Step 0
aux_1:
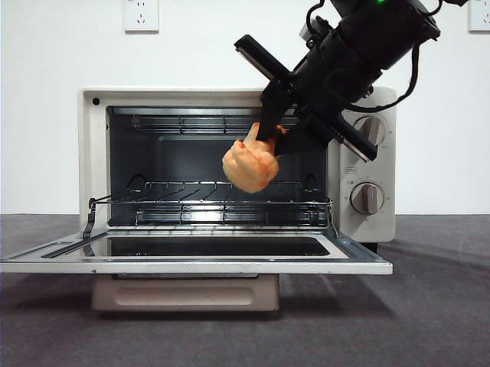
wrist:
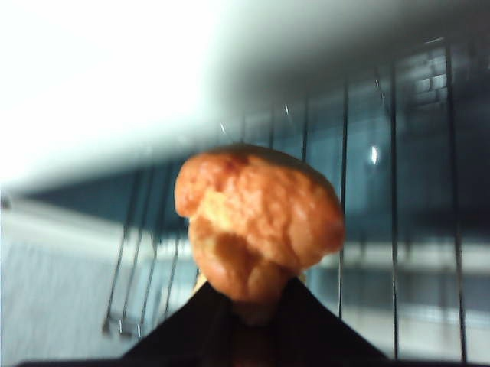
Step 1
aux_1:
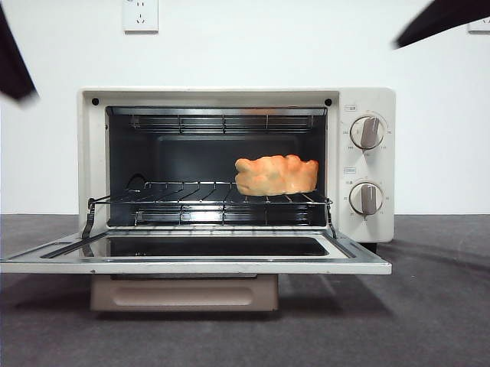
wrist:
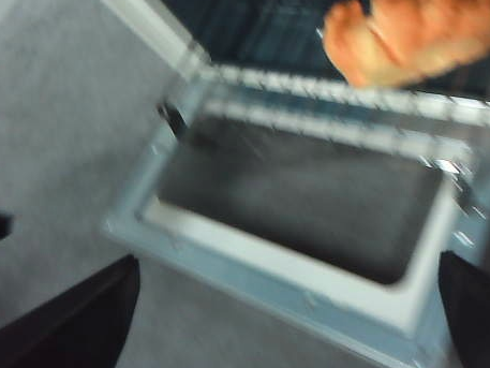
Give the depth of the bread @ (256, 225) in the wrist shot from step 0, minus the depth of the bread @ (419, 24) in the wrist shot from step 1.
-6.8 inches
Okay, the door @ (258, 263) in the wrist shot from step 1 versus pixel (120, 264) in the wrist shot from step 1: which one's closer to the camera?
pixel (120, 264) in the wrist shot from step 1
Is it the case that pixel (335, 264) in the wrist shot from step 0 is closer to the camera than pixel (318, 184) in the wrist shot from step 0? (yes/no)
no
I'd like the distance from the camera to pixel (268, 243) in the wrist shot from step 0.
approximately 3.3 inches
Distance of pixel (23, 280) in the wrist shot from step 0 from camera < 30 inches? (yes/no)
yes
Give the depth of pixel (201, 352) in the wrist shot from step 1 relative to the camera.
approximately 14.9 inches
